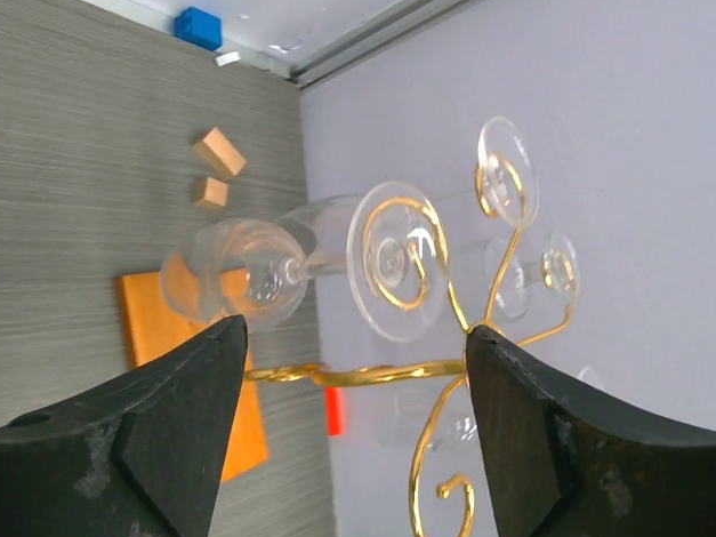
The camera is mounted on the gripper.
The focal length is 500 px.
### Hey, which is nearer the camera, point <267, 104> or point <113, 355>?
point <113, 355>

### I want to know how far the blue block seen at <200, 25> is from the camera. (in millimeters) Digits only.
542

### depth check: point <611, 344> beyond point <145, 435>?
Yes.

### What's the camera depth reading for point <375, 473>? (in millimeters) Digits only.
628

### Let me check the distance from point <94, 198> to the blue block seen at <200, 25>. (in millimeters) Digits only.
234

